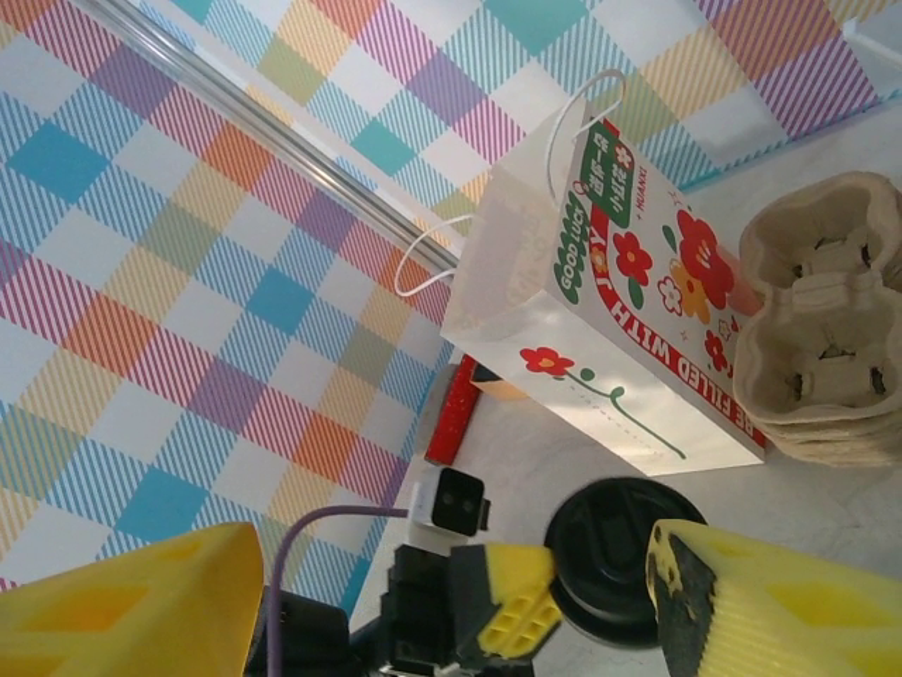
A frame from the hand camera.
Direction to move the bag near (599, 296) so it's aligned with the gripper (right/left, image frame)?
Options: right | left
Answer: left
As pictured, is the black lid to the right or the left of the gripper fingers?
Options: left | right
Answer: right
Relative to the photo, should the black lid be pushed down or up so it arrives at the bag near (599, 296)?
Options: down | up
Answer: up
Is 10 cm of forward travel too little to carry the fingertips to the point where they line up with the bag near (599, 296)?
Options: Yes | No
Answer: Yes
